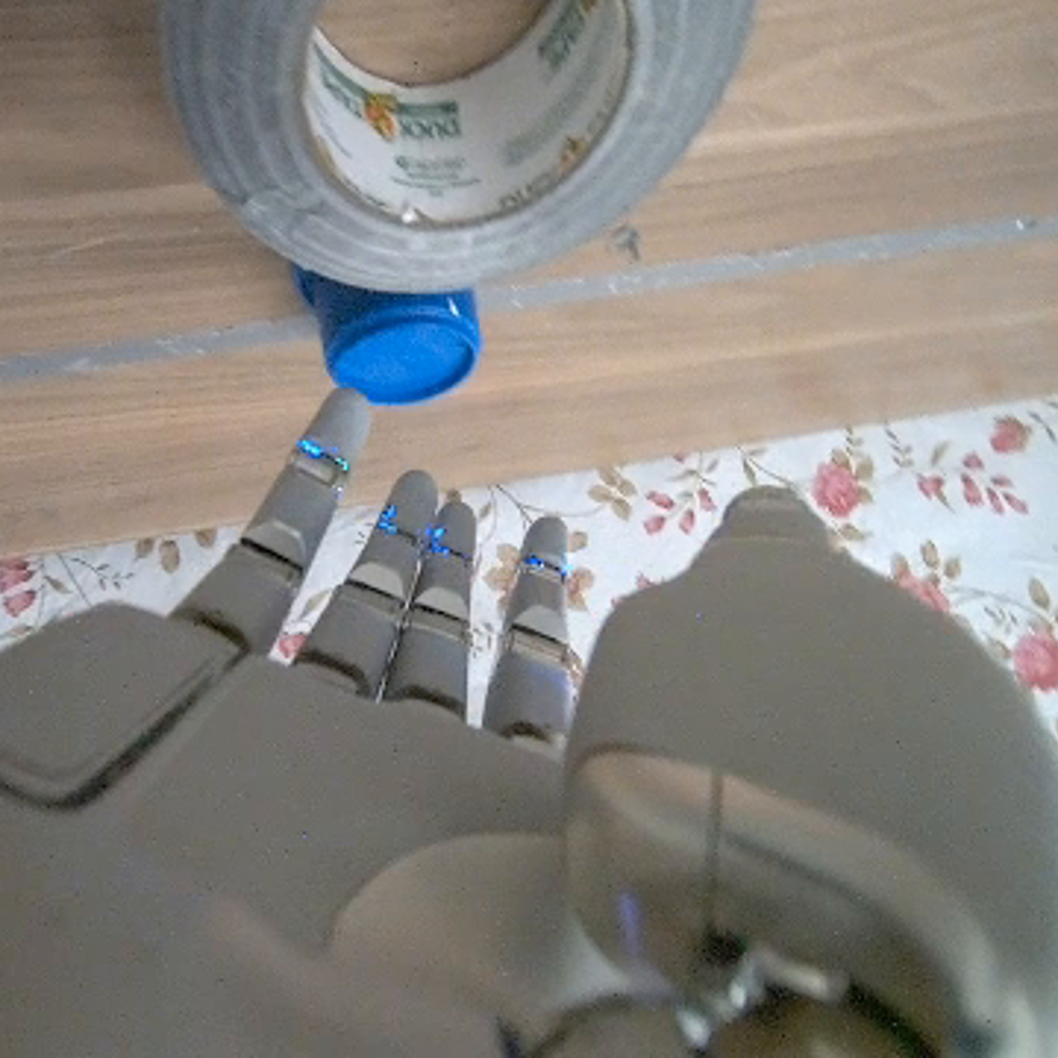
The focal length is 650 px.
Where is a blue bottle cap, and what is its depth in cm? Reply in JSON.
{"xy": [401, 336], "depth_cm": 25.0}
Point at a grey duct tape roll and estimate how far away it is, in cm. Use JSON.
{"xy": [433, 110], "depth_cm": 20.4}
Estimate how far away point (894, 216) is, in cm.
31.7
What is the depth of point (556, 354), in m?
0.383
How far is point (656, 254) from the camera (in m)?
0.311
